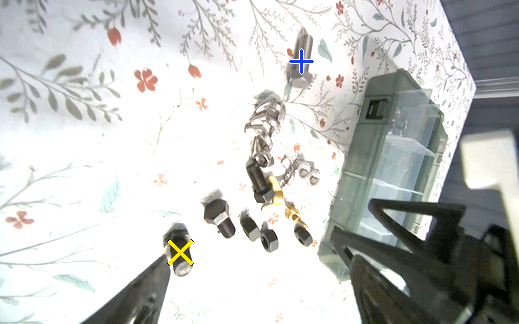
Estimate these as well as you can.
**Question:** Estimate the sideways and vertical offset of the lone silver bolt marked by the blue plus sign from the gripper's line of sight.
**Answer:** 49 millimeters right, 91 millimeters up

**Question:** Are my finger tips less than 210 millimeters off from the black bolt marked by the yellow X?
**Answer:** yes

